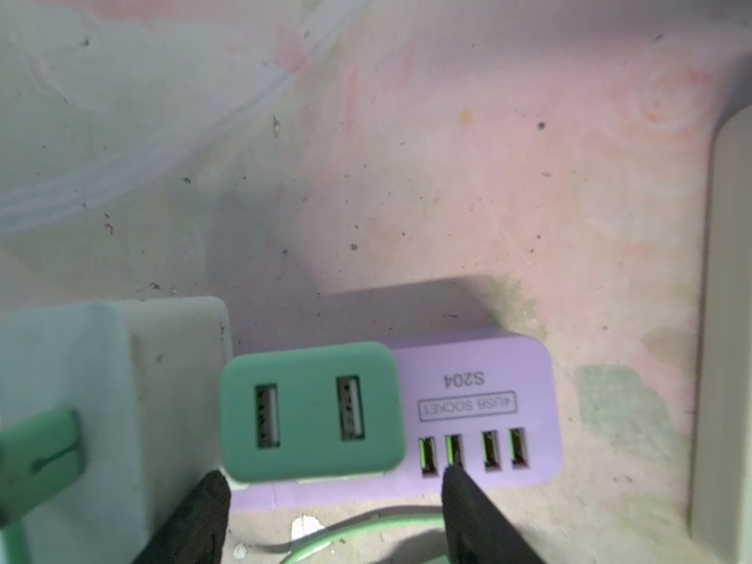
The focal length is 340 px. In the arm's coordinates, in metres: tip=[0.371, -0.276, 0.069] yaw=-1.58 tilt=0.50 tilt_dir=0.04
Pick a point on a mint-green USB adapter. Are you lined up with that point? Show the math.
Mint-green USB adapter: at (312, 413)
Spot straight below the gripper: (337, 405)
Error right in the image ≈ -0.005 m
Error up in the image ≈ 0.021 m, after correcting for the viewing angle (in raw pixels, the point is below the landing spot)
Image right, in the arm's axes = (cos(yaw), sin(yaw)) = (cos(-1.58), sin(-1.58)) = (-0.009, -1.000)
Image up, in the arm's axes = (-sin(yaw), cos(yaw)) = (1.000, -0.009)
Move = error right * image right + error up * image up = -0.005 * (-0.009, -1.000) + 0.021 * (1.000, -0.009) = (0.021, 0.005) m
New position = tip + move = (0.371, -0.276) + (0.021, 0.005) = (0.392, -0.271) m
Distance to move = sqrt(0.021^2 + 0.005^2) = 0.022 m
Lined up (within 0.02 m)? 0.022 >= 0.02, so no
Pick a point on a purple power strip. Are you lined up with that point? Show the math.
Purple power strip: at (476, 379)
Spot straight below the gripper: (337, 405)
Error right in the image ≈ 0.049 m
Error up in the image ≈ 0.018 m
Image right, in the arm's axes = (cos(yaw), sin(yaw)) = (cos(-1.58), sin(-1.58)) = (-0.009, -1.000)
Image up, in the arm's axes = (-sin(yaw), cos(yaw)) = (1.000, -0.009)
Move = error right * image right + error up * image up = 0.049 * (-0.009, -1.000) + 0.018 * (1.000, -0.009) = (0.018, -0.049) m
New position = tip + move = (0.371, -0.276) + (0.018, -0.049) = (0.389, -0.325) m
Distance to move = sqrt(0.018^2 + (-0.049)^2) = 0.052 m
Lined up (within 0.02 m)? 0.052 >= 0.02, so no
